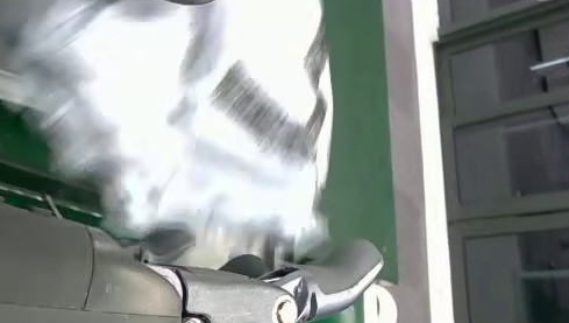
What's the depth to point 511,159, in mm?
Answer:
2546 mm
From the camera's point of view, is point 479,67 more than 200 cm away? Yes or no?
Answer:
yes
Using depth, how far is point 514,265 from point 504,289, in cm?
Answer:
12.2 cm
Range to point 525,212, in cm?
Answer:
242.9 cm
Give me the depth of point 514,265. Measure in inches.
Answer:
94.5 in
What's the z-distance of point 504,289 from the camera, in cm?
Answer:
239.2 cm
